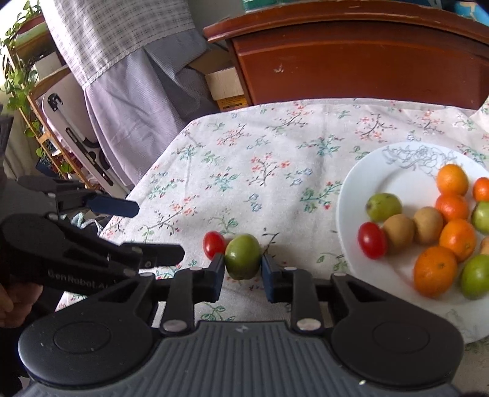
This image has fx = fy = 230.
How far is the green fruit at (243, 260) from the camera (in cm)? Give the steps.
True size ≈ 3.0 cm
Endpoints: (243, 234), (243, 279)
Apparent size = 279 - 234 = 45 px
Depth = focal length · true size / apparent size = 230 · 3.0 / 45 = 15.3 cm
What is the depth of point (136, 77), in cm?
43.2
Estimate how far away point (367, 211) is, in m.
0.16
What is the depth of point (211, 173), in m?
0.28
